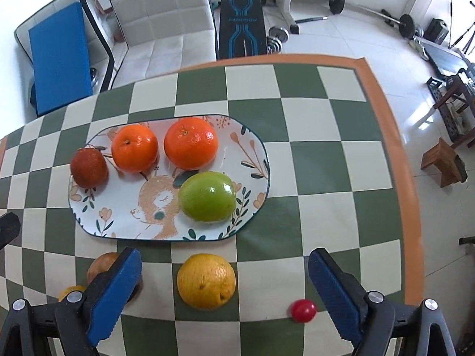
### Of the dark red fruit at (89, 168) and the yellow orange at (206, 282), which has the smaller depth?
the yellow orange

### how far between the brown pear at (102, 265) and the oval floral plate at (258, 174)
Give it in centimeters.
21.1 cm

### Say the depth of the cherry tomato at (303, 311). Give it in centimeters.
21.5 cm

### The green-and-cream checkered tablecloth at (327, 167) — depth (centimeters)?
27.8 cm

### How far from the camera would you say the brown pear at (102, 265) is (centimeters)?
21.3 cm

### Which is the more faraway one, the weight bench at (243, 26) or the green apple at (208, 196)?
the weight bench

